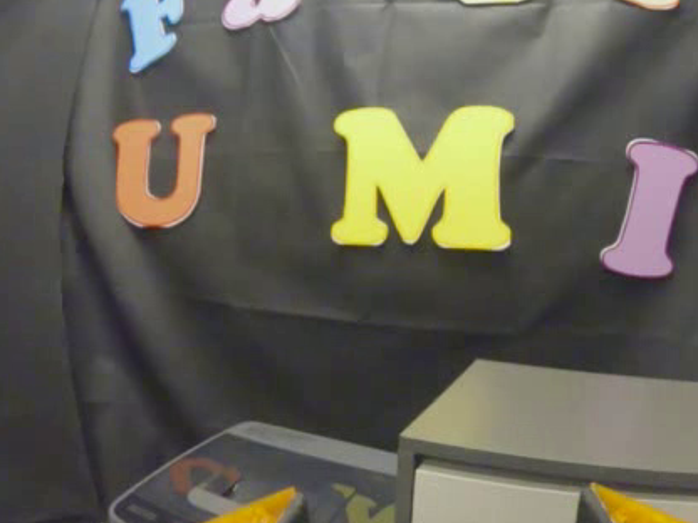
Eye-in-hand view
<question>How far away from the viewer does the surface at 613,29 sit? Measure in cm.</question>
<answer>88.2</answer>
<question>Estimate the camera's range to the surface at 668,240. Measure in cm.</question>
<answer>87.1</answer>
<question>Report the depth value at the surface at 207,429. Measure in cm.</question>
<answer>125.3</answer>
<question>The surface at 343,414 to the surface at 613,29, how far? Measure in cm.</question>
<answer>108.1</answer>
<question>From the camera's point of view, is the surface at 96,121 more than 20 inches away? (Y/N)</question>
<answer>Y</answer>
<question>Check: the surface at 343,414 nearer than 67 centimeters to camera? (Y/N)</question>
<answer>N</answer>
